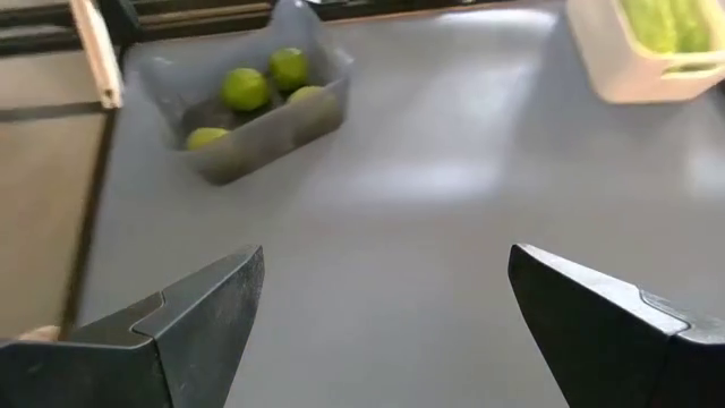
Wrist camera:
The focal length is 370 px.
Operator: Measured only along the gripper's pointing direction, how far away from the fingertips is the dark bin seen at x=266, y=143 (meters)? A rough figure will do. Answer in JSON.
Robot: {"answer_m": 0.29}
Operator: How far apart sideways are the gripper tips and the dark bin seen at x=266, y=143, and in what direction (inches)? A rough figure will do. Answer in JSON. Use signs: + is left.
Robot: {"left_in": 4}
